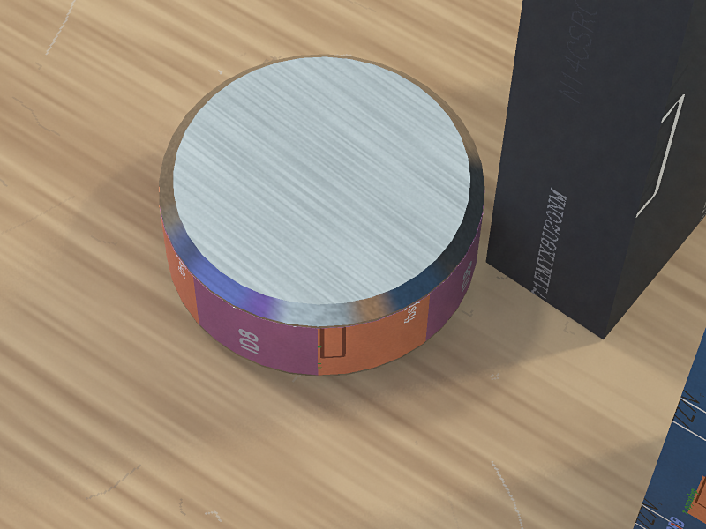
distance camera the can at column 321, row 213
(Unit: cm)
Answer:
47.1 centimeters.
Is the spot at pixel column 236, row 17 at less than 20 centimeters from the camera? Reply YES or NO.
Answer:
NO.
Is the spot at pixel column 688, row 153 nearer to the camera than the spot at pixel column 684, row 28, or the other way round?
Answer:
The spot at pixel column 684, row 28.
What's the z-distance of the spot at pixel column 281, row 63 from the camera (cm)?
Answer:
49.5 centimeters.
What's the distance from my viewpoint to the spot at pixel column 115, row 234 (cm)?
Answer:
50.8 centimeters.
Along the viewing direction, how far away is the spot at pixel column 671, row 58 (cm)?
Answer:
38.8 centimeters.
